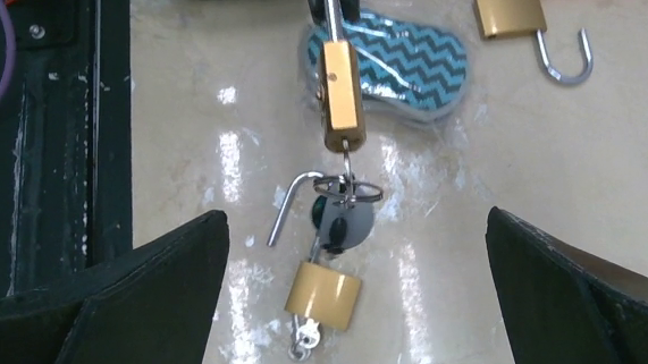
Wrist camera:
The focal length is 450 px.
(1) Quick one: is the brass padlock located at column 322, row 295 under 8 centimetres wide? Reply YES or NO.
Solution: YES.
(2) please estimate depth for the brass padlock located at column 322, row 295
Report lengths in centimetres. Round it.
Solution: 38 centimetres.
